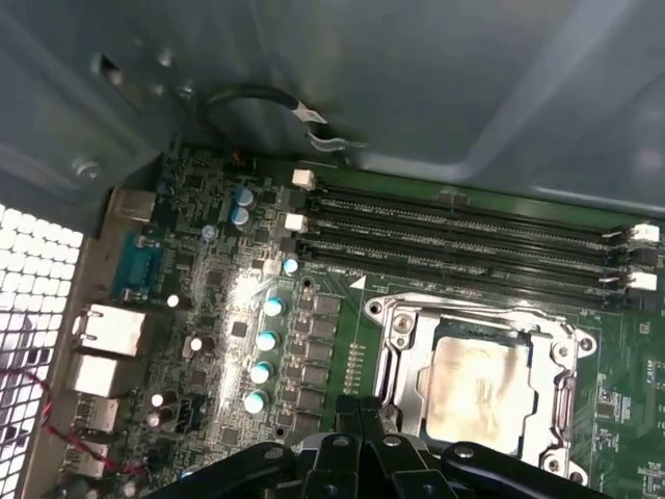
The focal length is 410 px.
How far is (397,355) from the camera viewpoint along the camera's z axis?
178 millimetres

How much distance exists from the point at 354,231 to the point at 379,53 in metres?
0.087

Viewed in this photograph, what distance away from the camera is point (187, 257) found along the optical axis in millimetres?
192

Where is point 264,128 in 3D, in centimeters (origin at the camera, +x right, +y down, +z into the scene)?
(-2.7, -5.2, 17.1)

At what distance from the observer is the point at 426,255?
18.8 centimetres

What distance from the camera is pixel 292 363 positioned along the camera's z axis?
0.602ft

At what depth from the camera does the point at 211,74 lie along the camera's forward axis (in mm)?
140

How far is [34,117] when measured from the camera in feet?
0.346

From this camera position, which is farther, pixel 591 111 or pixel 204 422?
pixel 204 422

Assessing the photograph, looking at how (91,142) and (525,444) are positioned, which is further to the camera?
(525,444)

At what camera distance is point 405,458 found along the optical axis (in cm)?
10.3

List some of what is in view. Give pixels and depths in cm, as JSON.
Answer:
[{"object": "cpu cover", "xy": [566, 400], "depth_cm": 17.3}]

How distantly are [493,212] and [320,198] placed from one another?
80 mm

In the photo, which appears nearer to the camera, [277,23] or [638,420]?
[277,23]

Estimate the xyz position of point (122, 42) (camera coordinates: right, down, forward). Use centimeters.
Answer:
(-5.9, -6.0, 11.6)

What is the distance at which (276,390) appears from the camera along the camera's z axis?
18.2cm

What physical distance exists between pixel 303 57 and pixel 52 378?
0.145m

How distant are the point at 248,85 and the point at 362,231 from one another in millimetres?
81
